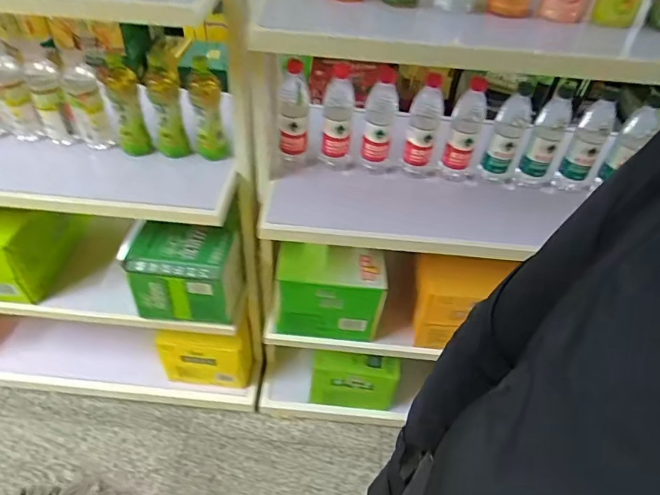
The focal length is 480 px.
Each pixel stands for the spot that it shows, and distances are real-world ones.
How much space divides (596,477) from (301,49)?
61.9cm

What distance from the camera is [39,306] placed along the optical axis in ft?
3.927

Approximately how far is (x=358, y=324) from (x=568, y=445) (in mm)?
953

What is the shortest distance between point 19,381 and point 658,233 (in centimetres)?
177.4

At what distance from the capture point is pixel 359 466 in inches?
55.84

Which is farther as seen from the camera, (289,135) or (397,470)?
(289,135)

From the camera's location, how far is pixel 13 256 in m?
1.092

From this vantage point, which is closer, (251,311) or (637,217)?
(637,217)

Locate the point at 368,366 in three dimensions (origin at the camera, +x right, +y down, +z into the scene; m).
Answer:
(0.108, 0.336, 1.339)

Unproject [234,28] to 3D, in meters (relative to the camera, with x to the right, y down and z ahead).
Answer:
(-0.166, -0.383, 0.830)

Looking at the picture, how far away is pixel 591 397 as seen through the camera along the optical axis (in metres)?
0.199

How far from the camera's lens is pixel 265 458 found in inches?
55.69

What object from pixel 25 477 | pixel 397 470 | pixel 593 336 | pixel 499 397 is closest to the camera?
pixel 593 336

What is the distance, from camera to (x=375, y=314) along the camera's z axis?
1121 mm

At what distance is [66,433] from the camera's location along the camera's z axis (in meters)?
1.421

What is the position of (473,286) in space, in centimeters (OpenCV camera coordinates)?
(31.7, 8.7, 105.3)

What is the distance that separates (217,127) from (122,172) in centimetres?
26.7

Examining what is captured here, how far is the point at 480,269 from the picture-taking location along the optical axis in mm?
1033

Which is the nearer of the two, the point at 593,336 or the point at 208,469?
the point at 593,336

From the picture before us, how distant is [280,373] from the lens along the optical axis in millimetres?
1582

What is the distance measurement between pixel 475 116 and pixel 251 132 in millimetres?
469

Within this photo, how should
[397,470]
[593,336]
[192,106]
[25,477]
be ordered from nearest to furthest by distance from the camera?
1. [593,336]
2. [397,470]
3. [192,106]
4. [25,477]

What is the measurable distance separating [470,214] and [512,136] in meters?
0.206
